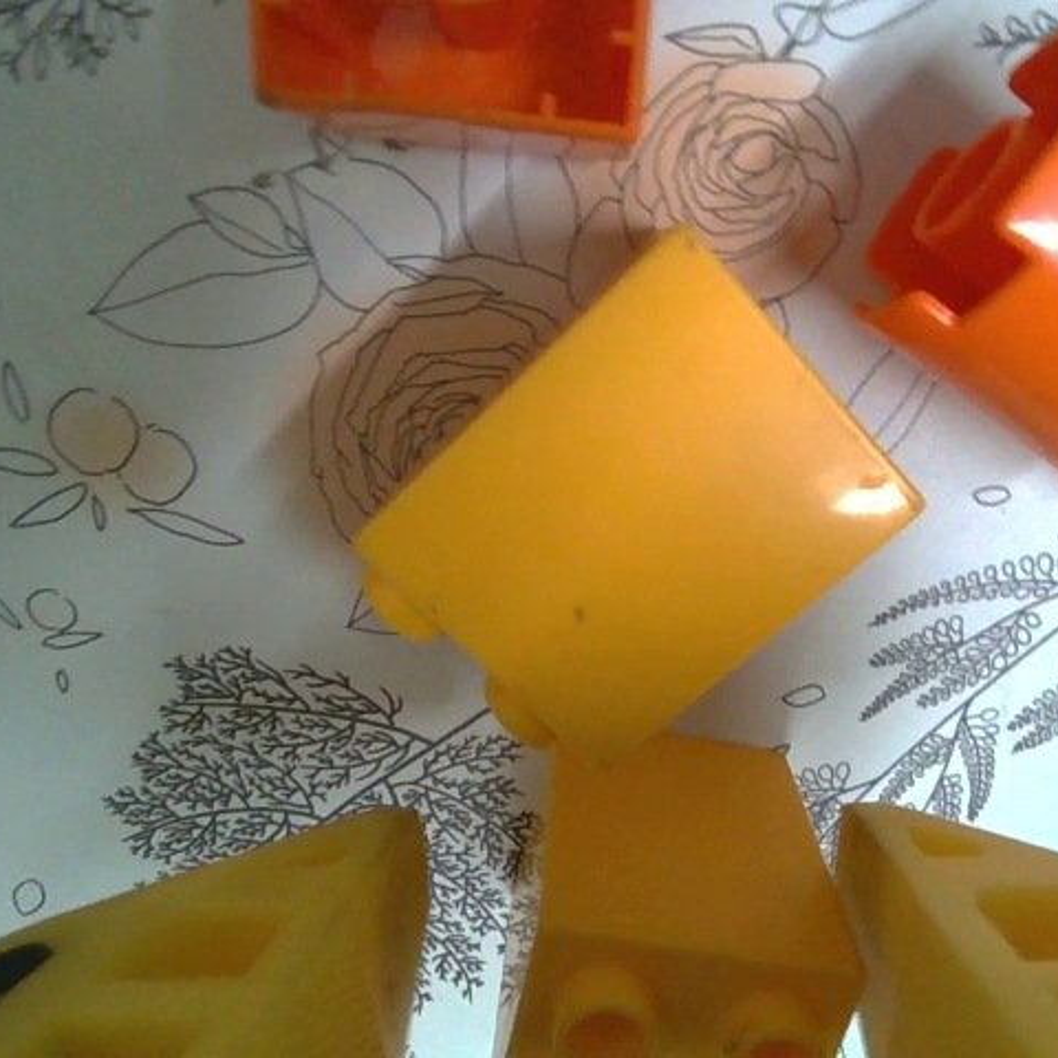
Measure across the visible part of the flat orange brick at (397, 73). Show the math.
Actual size ≈ 3.2 cm
Opposite edges: (254, 73), (644, 73)
Size in pixels = 644 - 254 = 390 px
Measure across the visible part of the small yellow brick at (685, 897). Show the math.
Actual size ≈ 3.1 cm
Opposite edges: (541, 897), (838, 897)
Size in pixels = 838 - 541 = 297 px
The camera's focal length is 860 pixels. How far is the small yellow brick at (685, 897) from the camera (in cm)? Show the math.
Depth = focal length * actual size / size in pixels = 860 * 3.1 / 297 = 9.0 cm
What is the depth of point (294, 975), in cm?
6.1
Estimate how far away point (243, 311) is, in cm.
9.6
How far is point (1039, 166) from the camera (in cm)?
6.5
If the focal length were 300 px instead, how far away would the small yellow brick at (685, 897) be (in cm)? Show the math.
Depth = focal length * actual size / size in pixels = 300 * 3.1 / 297 = 3.1 cm
